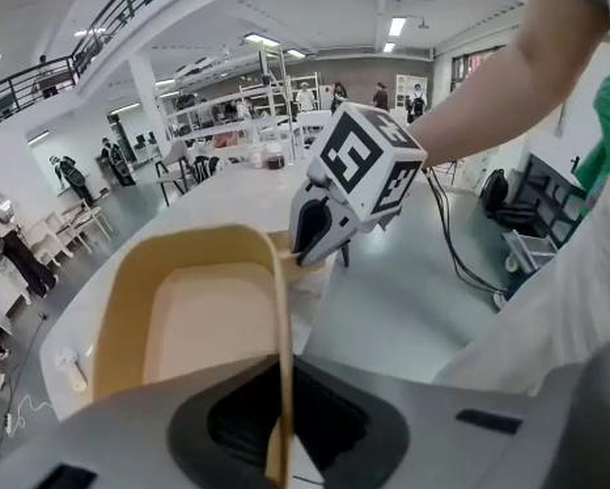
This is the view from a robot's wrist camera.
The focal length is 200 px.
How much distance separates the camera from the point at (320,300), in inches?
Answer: 13.1 in or so.
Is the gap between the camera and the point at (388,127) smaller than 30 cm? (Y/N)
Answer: Y
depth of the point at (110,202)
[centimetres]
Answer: Looks like 311.1 cm.
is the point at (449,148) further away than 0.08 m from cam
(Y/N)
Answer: Y
